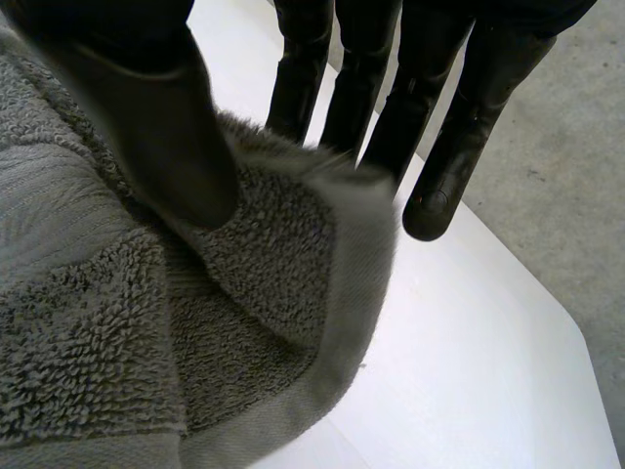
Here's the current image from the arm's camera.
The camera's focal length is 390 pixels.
the spot at (x=520, y=92) to the spot at (x=227, y=26) straight line (millimetres) ... 430
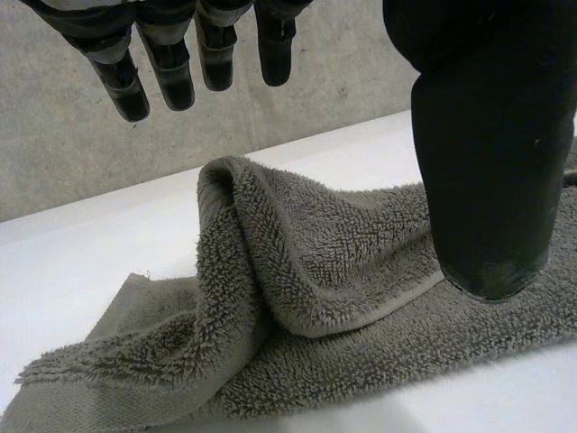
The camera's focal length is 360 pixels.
the folded towel at (x=315, y=271) to the spot at (x=267, y=120) straight line (millimetres) ... 567
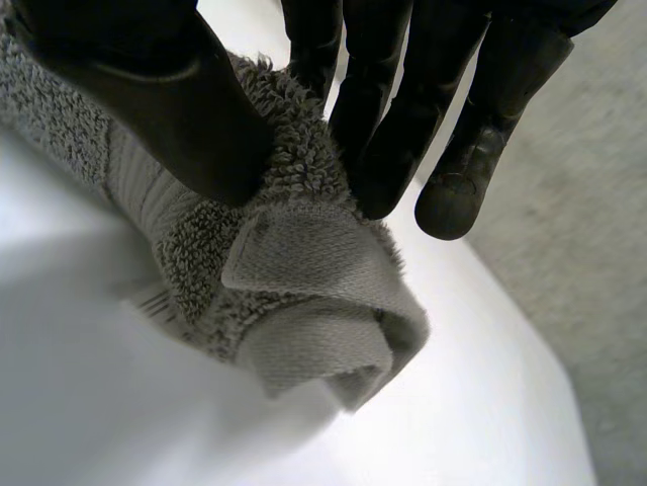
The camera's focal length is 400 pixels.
the spot at (x=57, y=291) to the spot at (x=540, y=408) straight line (millimetres) ... 459
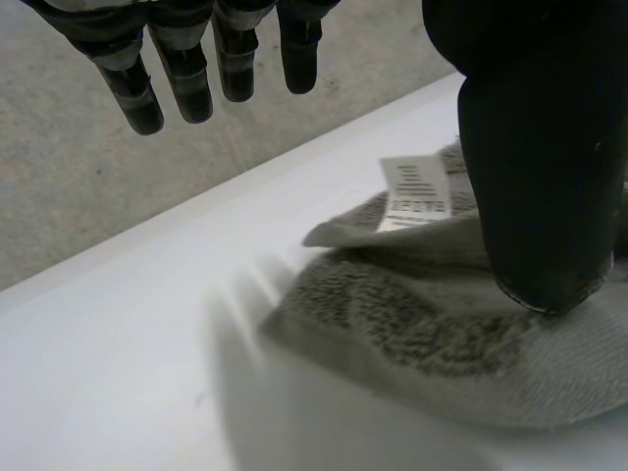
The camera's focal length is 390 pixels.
the spot at (x=112, y=259) to the spot at (x=26, y=121) straight line (millimetres) ... 223
